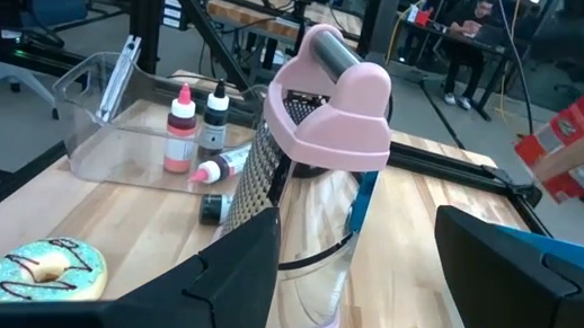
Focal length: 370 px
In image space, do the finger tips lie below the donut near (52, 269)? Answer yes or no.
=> No.
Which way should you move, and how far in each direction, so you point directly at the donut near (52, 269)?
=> Left: 24.2 cm and down: 13.1 cm.
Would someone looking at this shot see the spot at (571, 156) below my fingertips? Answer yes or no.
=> No.
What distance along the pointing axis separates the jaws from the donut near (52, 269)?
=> 15.3 cm.
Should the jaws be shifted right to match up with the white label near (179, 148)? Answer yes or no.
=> No.
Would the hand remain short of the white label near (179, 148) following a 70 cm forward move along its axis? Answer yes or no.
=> No.
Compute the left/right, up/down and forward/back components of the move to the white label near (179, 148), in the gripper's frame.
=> Left: 18.8 cm, down: 7.6 cm and forward: 30.8 cm.
